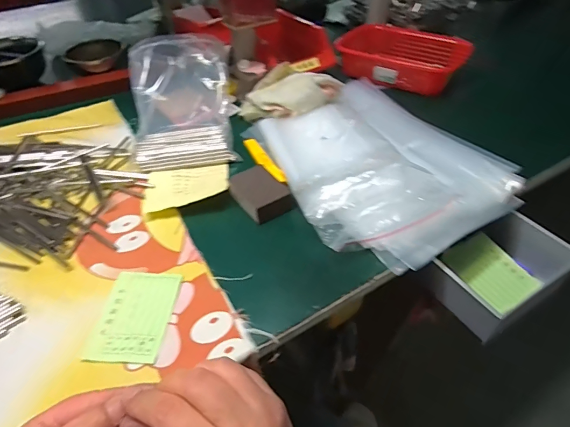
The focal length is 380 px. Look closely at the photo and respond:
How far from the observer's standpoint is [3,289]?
384 mm

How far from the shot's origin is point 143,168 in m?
0.52

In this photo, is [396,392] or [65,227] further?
[396,392]

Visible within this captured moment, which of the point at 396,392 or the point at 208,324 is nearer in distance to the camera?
the point at 208,324

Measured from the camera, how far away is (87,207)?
1.541ft

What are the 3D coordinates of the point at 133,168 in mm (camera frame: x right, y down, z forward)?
(-205, -62, 514)

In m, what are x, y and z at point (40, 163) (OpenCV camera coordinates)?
(-0.334, -0.068, 0.517)

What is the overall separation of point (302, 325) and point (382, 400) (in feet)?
2.44

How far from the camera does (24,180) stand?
49.8 centimetres

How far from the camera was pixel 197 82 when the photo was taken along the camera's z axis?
598mm

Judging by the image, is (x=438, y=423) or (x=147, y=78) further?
(x=438, y=423)

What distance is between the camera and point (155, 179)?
50.0 centimetres

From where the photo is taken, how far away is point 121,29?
0.83m

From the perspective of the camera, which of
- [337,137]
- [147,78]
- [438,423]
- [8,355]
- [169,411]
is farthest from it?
[438,423]

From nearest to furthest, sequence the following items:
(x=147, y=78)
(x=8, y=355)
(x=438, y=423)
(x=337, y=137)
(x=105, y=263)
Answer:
1. (x=8, y=355)
2. (x=105, y=263)
3. (x=337, y=137)
4. (x=147, y=78)
5. (x=438, y=423)

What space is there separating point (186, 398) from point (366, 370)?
0.82m

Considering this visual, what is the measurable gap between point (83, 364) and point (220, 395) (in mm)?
179

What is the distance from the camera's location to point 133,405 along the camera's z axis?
220 millimetres

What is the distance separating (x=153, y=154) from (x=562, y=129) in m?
0.96

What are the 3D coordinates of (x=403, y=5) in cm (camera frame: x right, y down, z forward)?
(22.2, -38.9, 70.8)

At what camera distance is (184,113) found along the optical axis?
1.947 feet

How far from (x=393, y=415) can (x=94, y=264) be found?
0.84 m

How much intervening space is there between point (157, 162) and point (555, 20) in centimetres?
104.0
